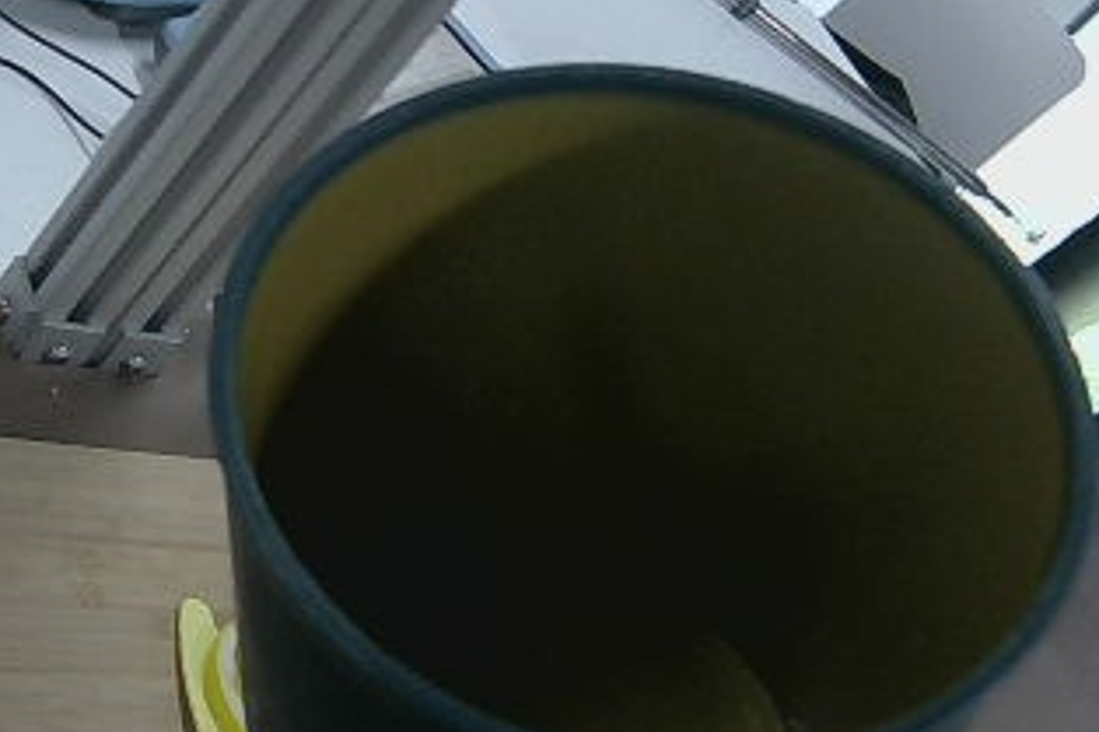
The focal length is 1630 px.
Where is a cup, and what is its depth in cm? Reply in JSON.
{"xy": [659, 453], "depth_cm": 19.3}
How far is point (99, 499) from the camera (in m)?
0.55
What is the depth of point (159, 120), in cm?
53.7
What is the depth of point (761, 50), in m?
1.62
